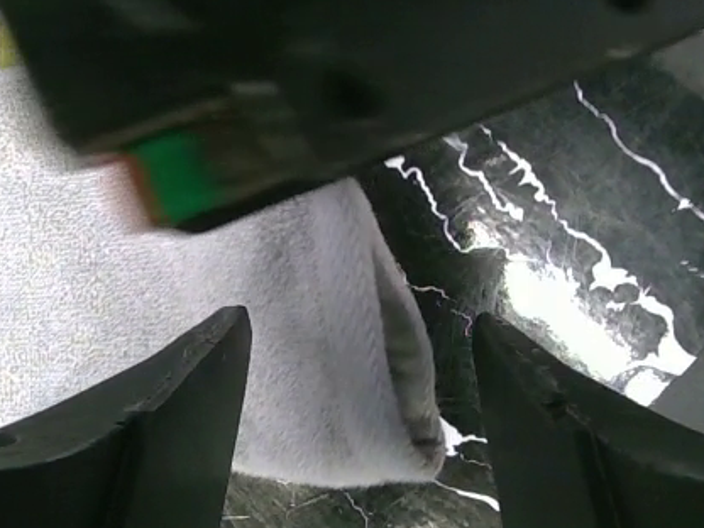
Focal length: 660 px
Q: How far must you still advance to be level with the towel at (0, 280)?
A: 36 mm forward.
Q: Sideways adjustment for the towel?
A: From here, 108 mm to the left.
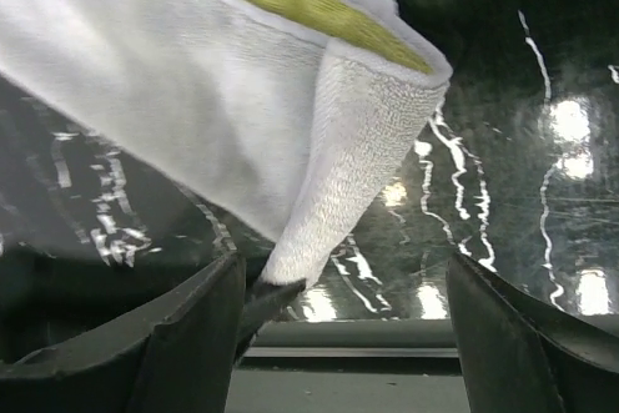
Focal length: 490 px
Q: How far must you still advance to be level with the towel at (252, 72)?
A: 105 mm forward.
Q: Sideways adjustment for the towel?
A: From here, 42 mm to the left.
